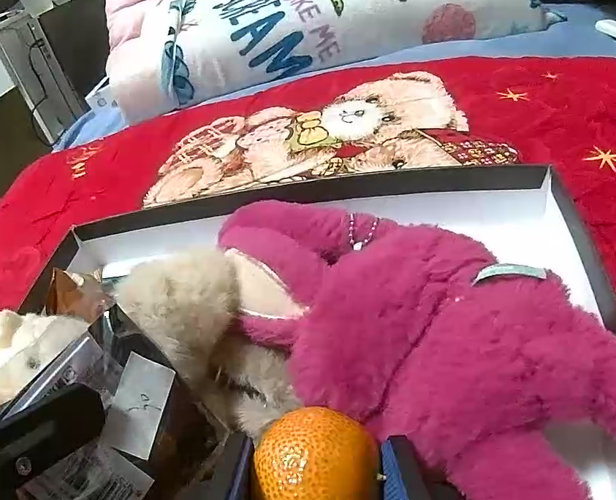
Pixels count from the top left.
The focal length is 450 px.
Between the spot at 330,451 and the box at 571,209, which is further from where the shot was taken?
the box at 571,209
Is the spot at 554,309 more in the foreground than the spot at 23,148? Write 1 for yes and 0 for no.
1
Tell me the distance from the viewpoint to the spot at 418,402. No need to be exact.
11 centimetres
